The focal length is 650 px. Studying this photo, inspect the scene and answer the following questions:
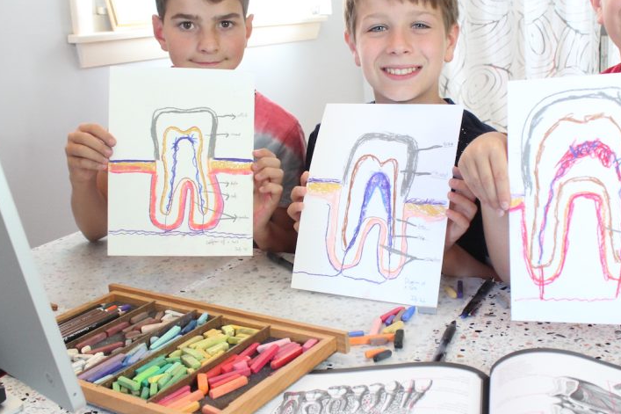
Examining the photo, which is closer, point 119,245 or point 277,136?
point 119,245

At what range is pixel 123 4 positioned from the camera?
5.54 ft

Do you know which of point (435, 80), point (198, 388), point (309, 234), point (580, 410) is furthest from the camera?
point (435, 80)

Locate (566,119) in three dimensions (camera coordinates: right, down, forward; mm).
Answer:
(313, -107, 769)

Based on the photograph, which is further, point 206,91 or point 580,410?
point 206,91

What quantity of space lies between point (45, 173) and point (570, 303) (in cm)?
128

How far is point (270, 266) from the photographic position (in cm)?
106

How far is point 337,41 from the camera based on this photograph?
261 centimetres

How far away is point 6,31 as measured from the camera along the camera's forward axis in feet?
4.77

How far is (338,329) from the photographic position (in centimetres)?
79

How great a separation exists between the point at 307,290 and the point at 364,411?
1.10 ft

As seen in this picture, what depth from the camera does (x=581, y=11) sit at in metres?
2.14

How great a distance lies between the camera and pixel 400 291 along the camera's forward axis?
0.88 meters

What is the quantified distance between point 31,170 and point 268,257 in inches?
29.9

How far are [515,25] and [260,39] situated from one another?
3.03 ft

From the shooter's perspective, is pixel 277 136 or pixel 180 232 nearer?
pixel 180 232

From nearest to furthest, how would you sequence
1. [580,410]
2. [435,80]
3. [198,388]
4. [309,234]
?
[580,410]
[198,388]
[309,234]
[435,80]

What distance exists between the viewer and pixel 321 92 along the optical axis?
8.43 feet

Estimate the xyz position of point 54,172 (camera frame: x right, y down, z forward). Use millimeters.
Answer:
(-621, -85, 1621)

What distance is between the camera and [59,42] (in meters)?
1.57

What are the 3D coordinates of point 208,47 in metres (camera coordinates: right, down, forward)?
(-0.20, -0.32, 1.31)

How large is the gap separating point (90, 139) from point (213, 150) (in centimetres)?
20

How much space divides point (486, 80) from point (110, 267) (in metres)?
1.68
